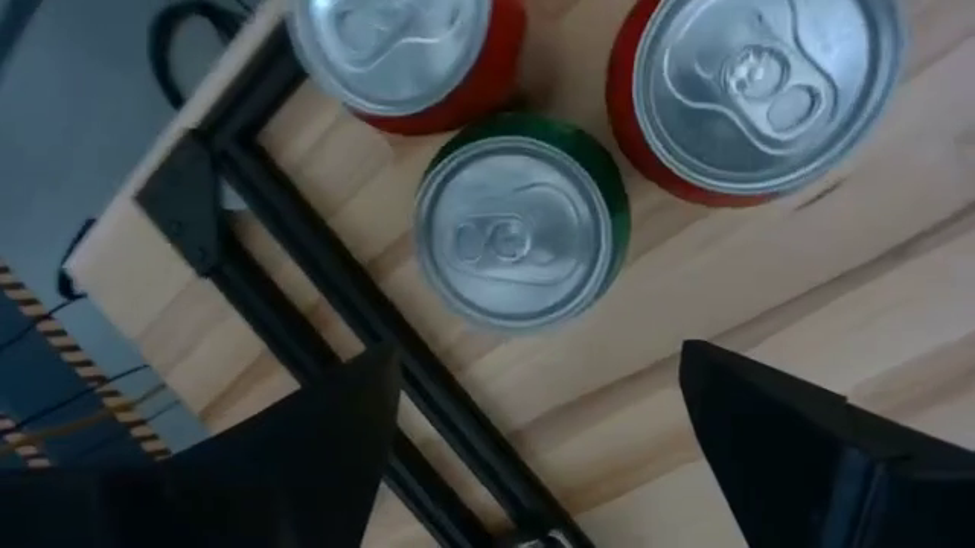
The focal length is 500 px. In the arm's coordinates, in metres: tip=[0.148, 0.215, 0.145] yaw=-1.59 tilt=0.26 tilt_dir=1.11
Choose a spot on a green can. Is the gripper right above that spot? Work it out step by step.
Green can: at (523, 204)
Spot straight below the gripper: (553, 323)
Offset right in the image ≈ -0.009 m
Offset up in the image ≈ 0.033 m
Image right, in the arm's axes = (cos(yaw), sin(yaw)) = (cos(-1.59), sin(-1.59)) = (-0.019, -1.000)
Image up, in the arm's axes = (-sin(yaw), cos(yaw)) = (1.000, -0.019)
Move = offset right × image right + offset up × image up = -0.009 × (-0.019, -1.000) + 0.033 × (1.000, -0.019) = (0.033, 0.008) m
New position = tip + move = (0.148, 0.215) + (0.033, 0.008) = (0.181, 0.223) m
Length of the move = √(0.033² + 0.008²) = 0.034 m
Lined up (within 0.02 m)? 0.034 ≥ 0.02, so no
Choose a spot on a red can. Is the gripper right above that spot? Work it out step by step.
Red can: at (415, 60)
Spot straight below the gripper: (553, 323)
Offset right in the image ≈ -0.036 m
Offset up in the image ≈ 0.069 m
Image right, in the arm's axes = (cos(yaw), sin(yaw)) = (cos(-1.59), sin(-1.59)) = (-0.019, -1.000)
Image up, in the arm's axes = (-sin(yaw), cos(yaw)) = (1.000, -0.019)
Move = offset right × image right + offset up × image up = -0.036 × (-0.019, -1.000) + 0.069 × (1.000, -0.019) = (0.070, 0.035) m
New position = tip + move = (0.148, 0.215) + (0.070, 0.035) = (0.218, 0.250) m
Length of the move = √(0.070² + 0.035²) = 0.078 m
Lined up (within 0.02 m)? 0.078 ≥ 0.02, so no
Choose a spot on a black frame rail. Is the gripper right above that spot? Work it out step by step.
Black frame rail: at (218, 152)
Spot straight below the gripper: (553, 323)
Offset right in the image ≈ -0.192 m
Offset up in the image ≈ 0.048 m
Image right, in the arm's axes = (cos(yaw), sin(yaw)) = (cos(-1.59), sin(-1.59)) = (-0.019, -1.000)
Image up, in the arm's axes = (-sin(yaw), cos(yaw)) = (1.000, -0.019)
Move = offset right × image right + offset up × image up = -0.192 × (-0.019, -1.000) + 0.048 × (1.000, -0.019) = (0.052, 0.191) m
New position = tip + move = (0.148, 0.215) + (0.052, 0.191) = (0.200, 0.406) m
Length of the move = √(0.052² + 0.191²) = 0.198 m
Lined up (within 0.02 m)? 0.198 ≥ 0.02, so no
